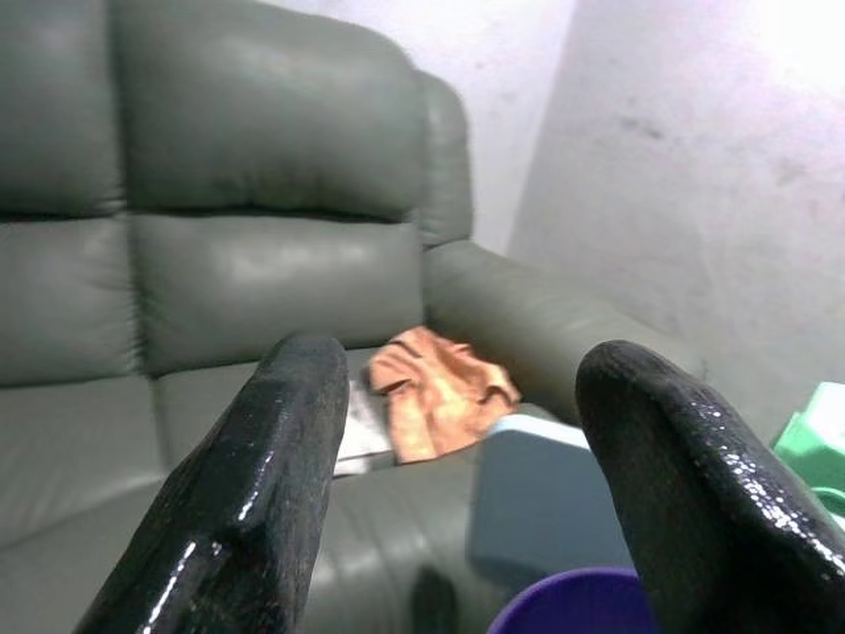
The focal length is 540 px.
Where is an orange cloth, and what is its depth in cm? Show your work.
Pixel: (446, 395)
Edge pixels: (390, 407), (494, 365)
Apparent size = √((494 - 390)² + (407 - 365)²) = 112 px
True size ≈ 19.4 cm
Distance from the camera = focal length × true size / apparent size = 540 × 19.4 / 112 = 93.5 cm
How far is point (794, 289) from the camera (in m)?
1.036
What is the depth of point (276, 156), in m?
0.902
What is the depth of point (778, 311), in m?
1.063
